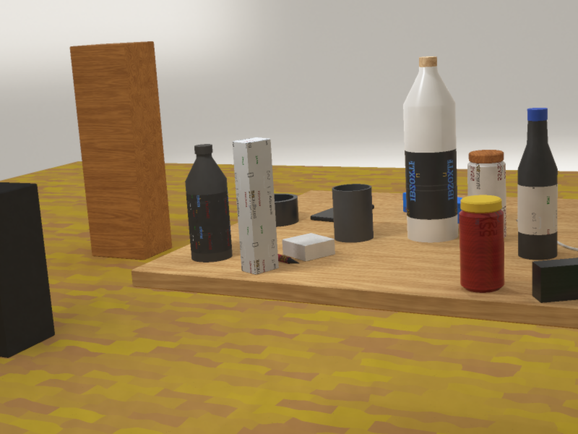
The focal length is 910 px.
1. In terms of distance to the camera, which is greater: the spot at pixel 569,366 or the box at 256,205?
the spot at pixel 569,366
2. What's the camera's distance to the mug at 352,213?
5.2 feet
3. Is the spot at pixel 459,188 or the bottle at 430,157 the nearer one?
the bottle at 430,157
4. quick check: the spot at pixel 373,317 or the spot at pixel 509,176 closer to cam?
the spot at pixel 373,317
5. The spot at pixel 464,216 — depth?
4.1 feet
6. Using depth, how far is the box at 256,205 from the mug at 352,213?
0.8 feet
